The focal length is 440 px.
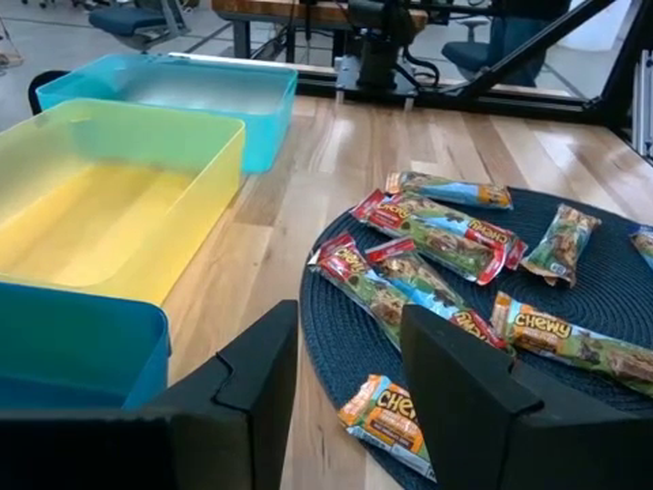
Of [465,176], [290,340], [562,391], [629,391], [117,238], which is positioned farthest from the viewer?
[465,176]

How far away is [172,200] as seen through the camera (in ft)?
1.433

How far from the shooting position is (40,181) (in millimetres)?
419

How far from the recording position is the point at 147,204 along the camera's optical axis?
0.426 meters

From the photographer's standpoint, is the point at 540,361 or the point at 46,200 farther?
the point at 46,200

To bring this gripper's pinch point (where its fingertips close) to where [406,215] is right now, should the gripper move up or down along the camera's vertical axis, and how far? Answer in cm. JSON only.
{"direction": "up", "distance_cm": 4.6}

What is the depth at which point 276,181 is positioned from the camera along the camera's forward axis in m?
0.486

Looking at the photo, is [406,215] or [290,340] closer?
[290,340]

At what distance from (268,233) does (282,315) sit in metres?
0.315

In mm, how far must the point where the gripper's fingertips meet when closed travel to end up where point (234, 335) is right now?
213

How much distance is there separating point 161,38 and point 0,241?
11.062ft

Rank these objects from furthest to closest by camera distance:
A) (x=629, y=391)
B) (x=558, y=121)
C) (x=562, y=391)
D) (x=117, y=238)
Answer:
(x=558, y=121) → (x=117, y=238) → (x=629, y=391) → (x=562, y=391)

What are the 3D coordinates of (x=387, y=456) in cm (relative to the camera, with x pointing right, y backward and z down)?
(3.3, -24.1, 11.7)

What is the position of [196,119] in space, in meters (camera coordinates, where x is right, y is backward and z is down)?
(-0.128, -0.431, -0.124)

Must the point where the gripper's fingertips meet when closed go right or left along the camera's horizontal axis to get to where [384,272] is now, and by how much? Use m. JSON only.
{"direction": "right", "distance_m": 0.037}

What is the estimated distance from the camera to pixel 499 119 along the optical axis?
0.694 metres

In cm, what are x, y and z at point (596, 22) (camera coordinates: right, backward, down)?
(48.1, -78.8, -39.6)

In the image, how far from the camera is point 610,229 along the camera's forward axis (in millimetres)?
447

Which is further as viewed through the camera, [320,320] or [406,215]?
[406,215]

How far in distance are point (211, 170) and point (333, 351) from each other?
182 millimetres

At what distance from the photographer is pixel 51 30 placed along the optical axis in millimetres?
3927

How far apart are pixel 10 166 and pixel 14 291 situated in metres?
0.214

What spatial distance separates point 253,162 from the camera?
1.594 feet

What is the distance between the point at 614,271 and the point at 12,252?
51.4 centimetres

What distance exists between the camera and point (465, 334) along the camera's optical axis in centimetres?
8.6

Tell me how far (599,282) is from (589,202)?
0.499ft

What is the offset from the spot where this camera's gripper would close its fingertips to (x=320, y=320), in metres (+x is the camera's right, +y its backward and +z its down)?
(-0.013, -0.210, 0.035)
